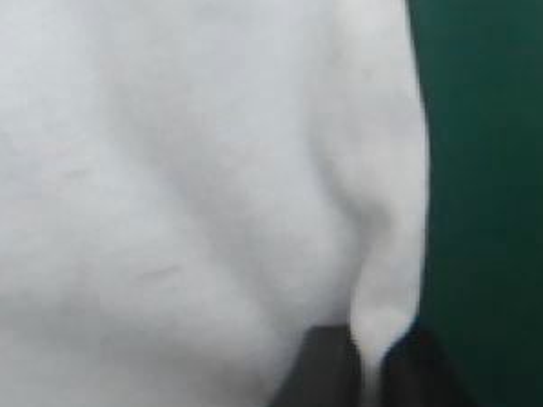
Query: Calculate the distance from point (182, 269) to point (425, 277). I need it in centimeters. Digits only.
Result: 3.1
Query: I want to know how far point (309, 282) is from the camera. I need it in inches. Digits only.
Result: 4.5
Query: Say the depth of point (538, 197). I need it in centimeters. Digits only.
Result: 10.8
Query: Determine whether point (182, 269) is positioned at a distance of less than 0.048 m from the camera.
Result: No.
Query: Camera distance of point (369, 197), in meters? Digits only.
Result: 0.108
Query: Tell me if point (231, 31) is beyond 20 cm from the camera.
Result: No.
